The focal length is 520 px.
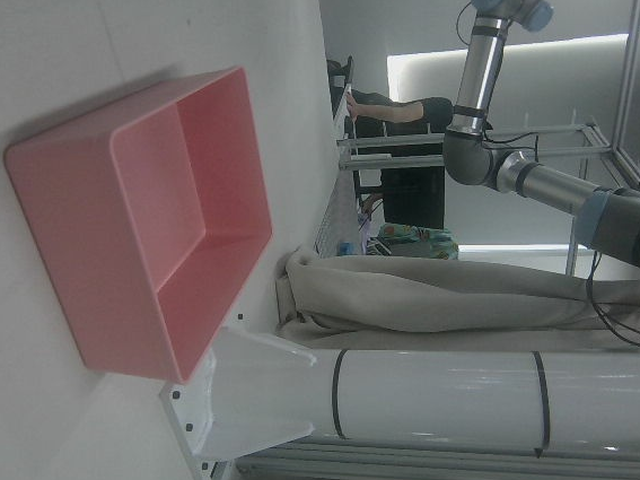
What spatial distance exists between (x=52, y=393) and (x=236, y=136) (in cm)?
37.7

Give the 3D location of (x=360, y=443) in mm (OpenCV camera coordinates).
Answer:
(65, 323, 828)

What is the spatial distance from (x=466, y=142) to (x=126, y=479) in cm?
104.5

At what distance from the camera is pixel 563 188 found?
1208 millimetres

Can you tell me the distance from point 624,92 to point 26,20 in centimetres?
162.1

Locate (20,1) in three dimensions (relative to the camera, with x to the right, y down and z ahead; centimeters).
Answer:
(-24.5, -19.5, 42.6)

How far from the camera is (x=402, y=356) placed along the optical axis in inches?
28.33

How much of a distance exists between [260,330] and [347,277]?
0.205 m

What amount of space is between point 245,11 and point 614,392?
2.770ft

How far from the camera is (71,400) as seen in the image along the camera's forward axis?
1.567 feet

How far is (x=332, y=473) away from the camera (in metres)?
0.834

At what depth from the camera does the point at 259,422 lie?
714mm

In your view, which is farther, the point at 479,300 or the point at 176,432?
the point at 479,300

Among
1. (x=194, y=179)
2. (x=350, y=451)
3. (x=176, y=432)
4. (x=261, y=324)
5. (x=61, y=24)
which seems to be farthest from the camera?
(x=261, y=324)

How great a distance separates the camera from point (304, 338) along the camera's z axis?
3.569 feet

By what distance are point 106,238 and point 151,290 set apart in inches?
2.16

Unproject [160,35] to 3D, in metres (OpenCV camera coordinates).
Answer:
(-0.198, -0.255, 0.652)

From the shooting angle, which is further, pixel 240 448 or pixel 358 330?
pixel 358 330

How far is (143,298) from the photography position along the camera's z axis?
0.435 m

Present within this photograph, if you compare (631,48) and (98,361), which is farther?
(631,48)

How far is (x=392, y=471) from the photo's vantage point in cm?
81.4

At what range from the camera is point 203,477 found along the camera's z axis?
2.364ft

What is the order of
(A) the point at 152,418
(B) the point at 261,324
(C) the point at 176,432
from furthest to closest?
1. (B) the point at 261,324
2. (C) the point at 176,432
3. (A) the point at 152,418
